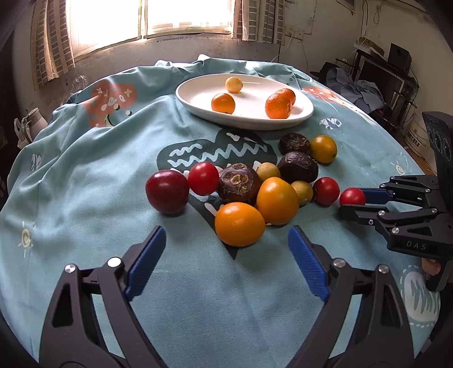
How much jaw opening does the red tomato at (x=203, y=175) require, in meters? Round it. 0.03 meters
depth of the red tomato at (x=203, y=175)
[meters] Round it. 0.15 meters
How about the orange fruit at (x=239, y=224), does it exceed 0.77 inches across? yes
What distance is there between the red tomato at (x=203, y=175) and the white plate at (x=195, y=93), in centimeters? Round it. 24 centimeters
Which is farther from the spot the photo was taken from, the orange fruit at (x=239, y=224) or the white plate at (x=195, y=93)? the white plate
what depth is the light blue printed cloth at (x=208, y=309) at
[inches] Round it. 4 inches
